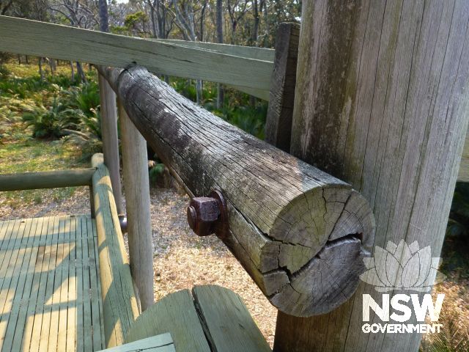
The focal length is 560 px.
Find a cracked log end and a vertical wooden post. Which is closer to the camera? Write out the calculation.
Cracked log end: at (259, 196), depth ≈ 78.2 cm
Vertical wooden post: at (138, 209), depth ≈ 256.7 cm
Comparison: 78.2 < 256.7
Closer to the camera: cracked log end
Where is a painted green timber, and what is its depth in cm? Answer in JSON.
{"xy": [112, 260], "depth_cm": 257.5}
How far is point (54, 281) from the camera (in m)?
2.680
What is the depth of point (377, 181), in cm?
84.8
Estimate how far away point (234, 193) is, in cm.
83.2
